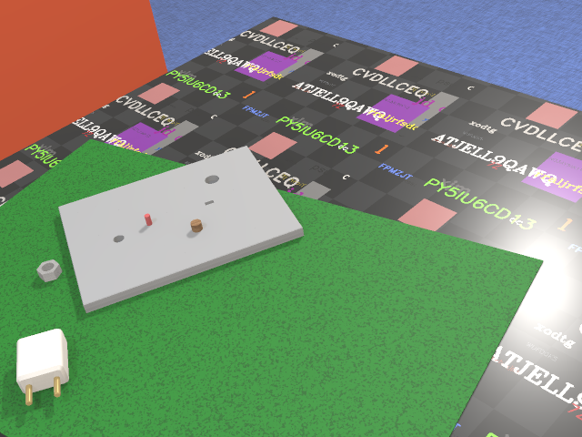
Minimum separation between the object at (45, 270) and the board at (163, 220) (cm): 1.0
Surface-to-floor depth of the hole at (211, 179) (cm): 0.6
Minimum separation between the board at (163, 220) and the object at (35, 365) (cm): 3.1
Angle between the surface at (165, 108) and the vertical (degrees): 90
